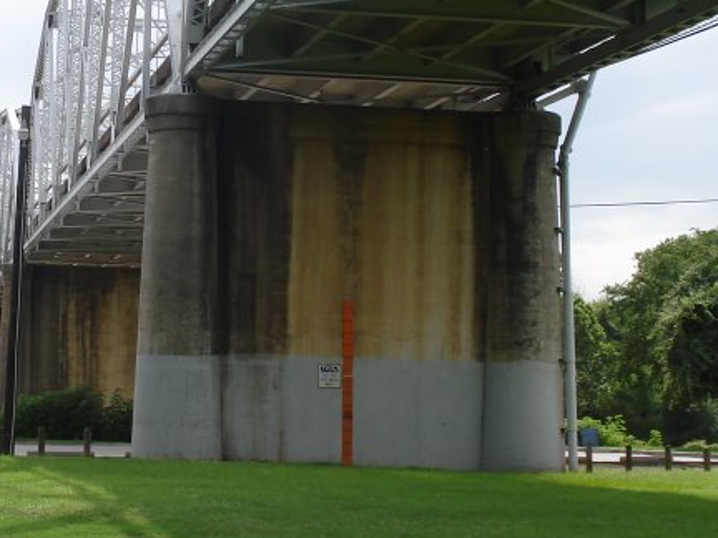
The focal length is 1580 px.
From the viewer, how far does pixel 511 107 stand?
3552cm

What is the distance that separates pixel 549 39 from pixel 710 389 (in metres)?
24.6

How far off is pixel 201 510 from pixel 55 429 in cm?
3518

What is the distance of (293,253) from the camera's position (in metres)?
34.3

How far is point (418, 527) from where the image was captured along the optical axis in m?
17.3

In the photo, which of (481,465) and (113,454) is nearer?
(481,465)

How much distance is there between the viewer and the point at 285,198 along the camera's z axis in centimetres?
3453

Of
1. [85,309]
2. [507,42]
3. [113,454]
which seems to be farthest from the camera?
[85,309]

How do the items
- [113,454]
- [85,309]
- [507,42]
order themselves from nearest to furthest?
[507,42] < [113,454] < [85,309]

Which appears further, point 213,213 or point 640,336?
point 640,336

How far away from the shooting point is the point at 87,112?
5278cm

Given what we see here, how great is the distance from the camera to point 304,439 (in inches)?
1345

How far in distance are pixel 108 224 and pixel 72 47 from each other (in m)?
7.75

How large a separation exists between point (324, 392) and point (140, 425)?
4.00 m

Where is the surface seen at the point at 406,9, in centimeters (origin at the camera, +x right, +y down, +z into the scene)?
(89, -479, 2922)

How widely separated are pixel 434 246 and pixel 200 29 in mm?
7032

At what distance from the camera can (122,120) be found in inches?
1721

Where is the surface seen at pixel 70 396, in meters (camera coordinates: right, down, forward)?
(-9.84, 4.38, 54.04)

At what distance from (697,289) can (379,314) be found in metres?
23.4

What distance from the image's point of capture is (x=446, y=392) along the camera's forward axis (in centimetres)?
3498

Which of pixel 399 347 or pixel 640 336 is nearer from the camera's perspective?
pixel 399 347

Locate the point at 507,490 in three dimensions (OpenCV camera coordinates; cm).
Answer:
(224, 337, 2514)

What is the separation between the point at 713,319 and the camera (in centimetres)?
5398
